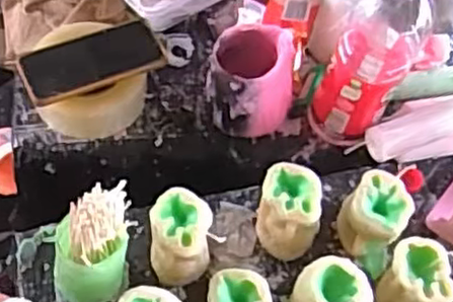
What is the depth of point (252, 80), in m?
0.750
